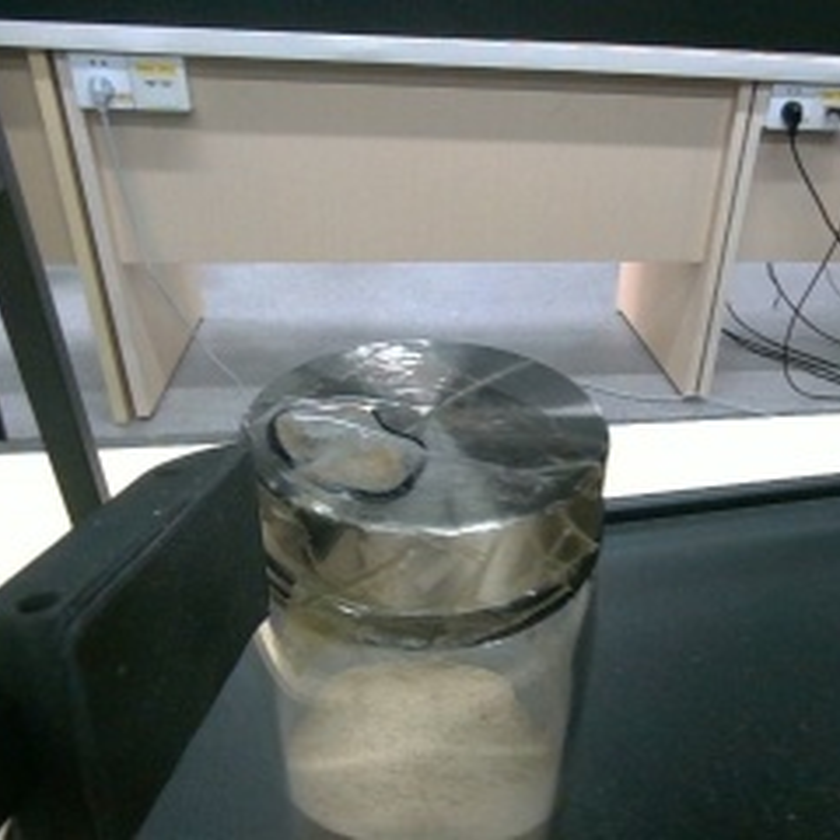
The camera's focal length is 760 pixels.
Let me know the depth of the shiny metal lid @ 428,442. Measure in mm. Format: JSON
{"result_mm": 105}
How wide should I open the fingers to get around the shiny metal lid @ 428,442, in mm? Format: JSON
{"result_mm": 44}
